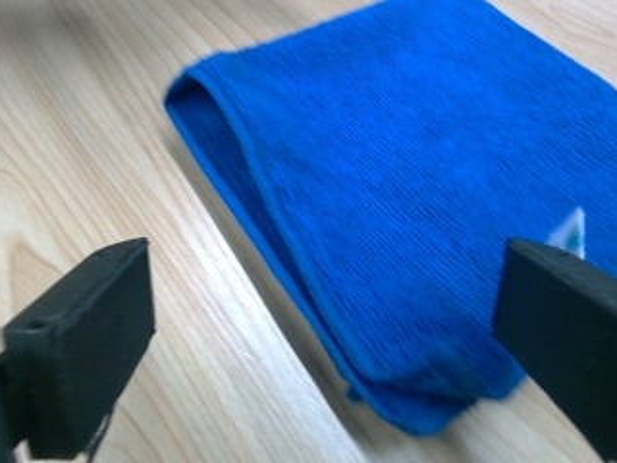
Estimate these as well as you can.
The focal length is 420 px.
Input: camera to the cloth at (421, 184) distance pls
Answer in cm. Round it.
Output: 15cm
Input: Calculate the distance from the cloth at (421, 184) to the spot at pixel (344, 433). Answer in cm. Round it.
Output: 8cm
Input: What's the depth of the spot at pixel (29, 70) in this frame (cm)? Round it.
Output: 19cm
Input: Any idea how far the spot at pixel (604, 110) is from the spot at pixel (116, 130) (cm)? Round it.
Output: 19cm
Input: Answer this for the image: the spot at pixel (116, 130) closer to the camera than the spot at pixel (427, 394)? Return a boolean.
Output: False
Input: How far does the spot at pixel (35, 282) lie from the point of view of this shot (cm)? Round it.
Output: 13cm
